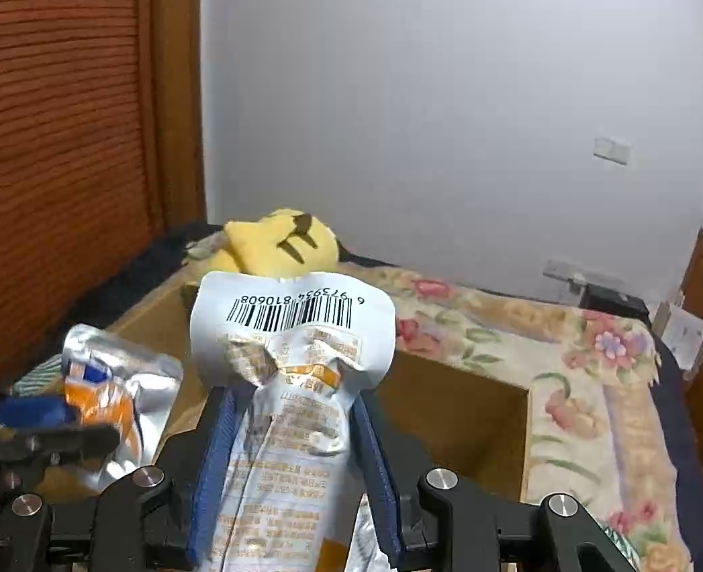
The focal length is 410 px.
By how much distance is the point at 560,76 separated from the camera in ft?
4.636

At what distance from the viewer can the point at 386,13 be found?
4.900 feet

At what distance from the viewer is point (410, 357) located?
0.990ft

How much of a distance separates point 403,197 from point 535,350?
111.5 centimetres

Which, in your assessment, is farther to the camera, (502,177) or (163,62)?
(502,177)

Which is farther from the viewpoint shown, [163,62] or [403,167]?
[403,167]

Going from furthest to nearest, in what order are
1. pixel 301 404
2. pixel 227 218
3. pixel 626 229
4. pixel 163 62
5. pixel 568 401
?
pixel 227 218 → pixel 626 229 → pixel 163 62 → pixel 568 401 → pixel 301 404

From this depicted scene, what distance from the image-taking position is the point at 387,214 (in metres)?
1.953

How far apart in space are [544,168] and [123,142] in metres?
1.610

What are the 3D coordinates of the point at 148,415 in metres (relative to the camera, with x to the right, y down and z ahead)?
(-0.105, 0.069, 0.191)

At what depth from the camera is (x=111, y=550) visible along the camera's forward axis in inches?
2.03

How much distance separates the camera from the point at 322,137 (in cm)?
186.1

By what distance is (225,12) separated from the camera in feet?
5.410

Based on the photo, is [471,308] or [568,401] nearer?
[568,401]

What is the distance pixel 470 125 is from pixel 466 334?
1064 mm

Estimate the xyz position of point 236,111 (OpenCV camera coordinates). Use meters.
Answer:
(-0.557, -0.889, 1.902)

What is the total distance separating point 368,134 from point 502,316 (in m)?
1.107

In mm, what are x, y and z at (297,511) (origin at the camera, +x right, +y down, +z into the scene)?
(-13, 60, 98)

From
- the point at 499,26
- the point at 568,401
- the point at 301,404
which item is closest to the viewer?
the point at 301,404

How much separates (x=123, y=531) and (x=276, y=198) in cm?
211.9

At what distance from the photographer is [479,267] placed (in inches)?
76.57

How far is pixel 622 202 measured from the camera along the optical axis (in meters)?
1.565

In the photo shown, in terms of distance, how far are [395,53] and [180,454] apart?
6.013 ft
